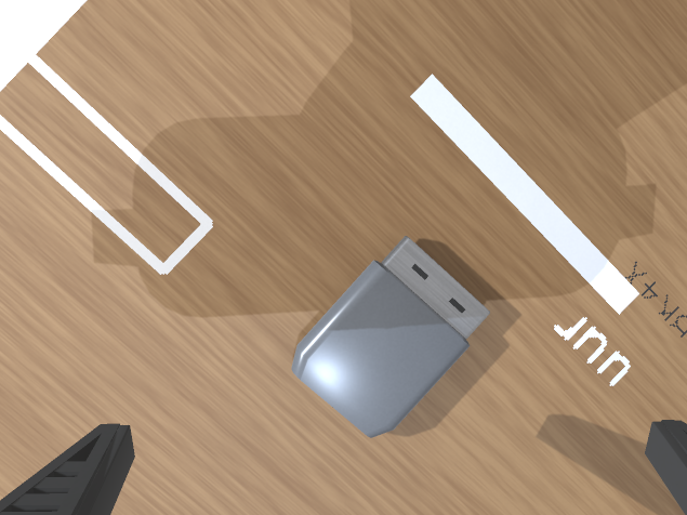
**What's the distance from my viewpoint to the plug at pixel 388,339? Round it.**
17cm

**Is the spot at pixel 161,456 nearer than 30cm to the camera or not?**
Yes

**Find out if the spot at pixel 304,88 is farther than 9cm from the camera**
Yes

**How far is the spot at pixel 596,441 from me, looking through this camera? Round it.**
20cm

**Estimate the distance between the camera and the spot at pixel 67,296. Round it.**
17cm

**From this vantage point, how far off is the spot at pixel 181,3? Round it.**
17cm

